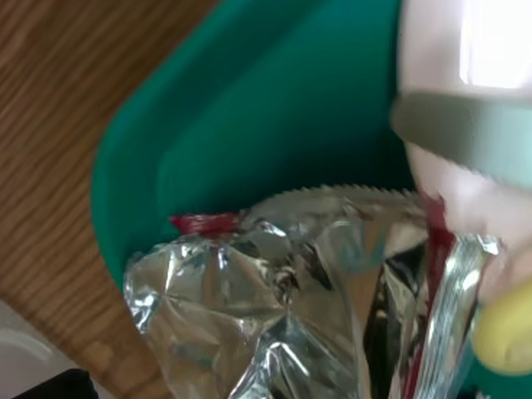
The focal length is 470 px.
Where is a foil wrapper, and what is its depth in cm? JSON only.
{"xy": [301, 305], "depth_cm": 12.5}
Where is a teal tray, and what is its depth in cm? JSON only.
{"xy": [250, 123], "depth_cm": 14.0}
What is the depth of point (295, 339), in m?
0.125
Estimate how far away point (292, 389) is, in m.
0.125
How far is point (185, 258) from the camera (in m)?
0.139
